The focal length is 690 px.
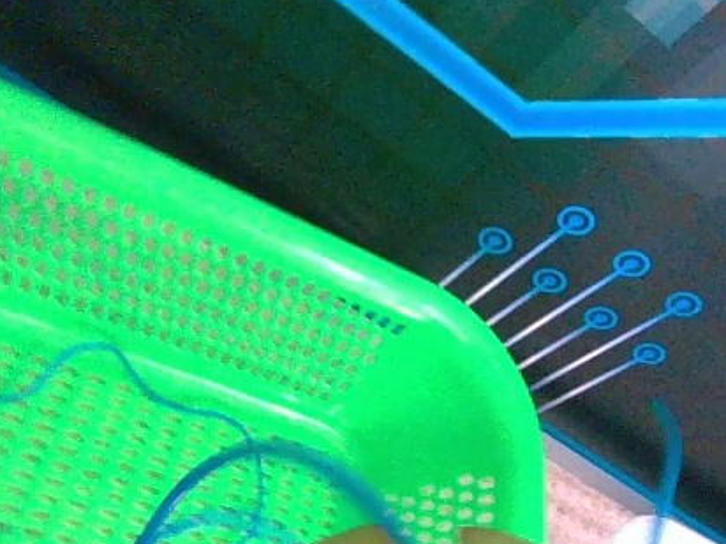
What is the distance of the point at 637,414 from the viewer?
40.5 centimetres

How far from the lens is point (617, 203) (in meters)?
0.304

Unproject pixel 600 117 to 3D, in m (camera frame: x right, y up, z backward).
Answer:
(0.097, 0.063, -0.278)

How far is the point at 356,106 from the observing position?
1.035ft

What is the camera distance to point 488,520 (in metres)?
0.268

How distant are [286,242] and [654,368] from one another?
0.229m

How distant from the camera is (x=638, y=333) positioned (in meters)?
0.357

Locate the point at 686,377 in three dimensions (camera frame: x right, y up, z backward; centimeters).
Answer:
(18.1, -5.9, -36.8)

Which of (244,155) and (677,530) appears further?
(244,155)

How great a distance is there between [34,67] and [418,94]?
205mm

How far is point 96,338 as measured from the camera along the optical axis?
0.989ft

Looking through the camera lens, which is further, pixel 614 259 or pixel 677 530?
pixel 614 259

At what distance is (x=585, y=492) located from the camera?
415 millimetres

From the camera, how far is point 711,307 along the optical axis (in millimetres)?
327

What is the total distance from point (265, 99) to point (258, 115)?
10 mm

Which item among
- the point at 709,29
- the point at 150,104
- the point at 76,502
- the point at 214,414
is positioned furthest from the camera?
the point at 150,104
